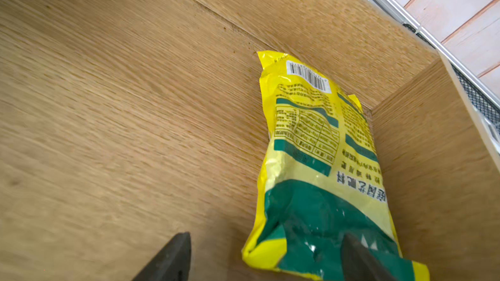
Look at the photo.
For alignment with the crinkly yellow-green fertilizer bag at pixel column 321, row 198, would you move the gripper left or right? right
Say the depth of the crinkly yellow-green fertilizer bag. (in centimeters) 10.6 centimeters
